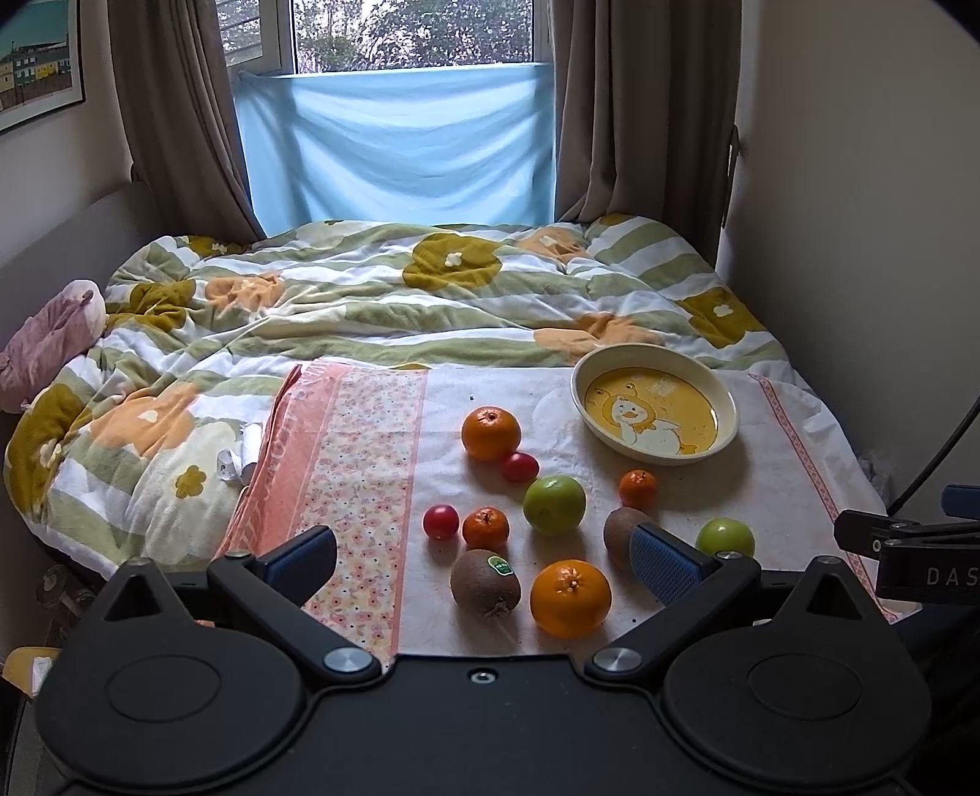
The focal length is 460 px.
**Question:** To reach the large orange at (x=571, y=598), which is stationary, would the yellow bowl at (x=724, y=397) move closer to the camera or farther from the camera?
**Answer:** closer

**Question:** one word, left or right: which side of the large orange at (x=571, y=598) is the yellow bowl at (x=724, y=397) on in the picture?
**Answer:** right

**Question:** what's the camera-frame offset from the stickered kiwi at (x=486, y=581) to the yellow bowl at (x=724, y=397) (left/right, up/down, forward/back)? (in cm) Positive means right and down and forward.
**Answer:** +27.8, -14.4, +16.4

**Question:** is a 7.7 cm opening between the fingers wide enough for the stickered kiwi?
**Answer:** yes

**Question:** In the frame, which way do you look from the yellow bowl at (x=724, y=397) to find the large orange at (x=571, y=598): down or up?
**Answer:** down

